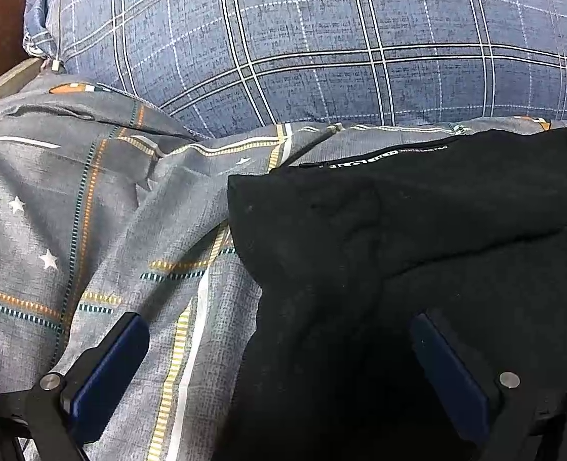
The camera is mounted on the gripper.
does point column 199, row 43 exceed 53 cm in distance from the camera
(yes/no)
No
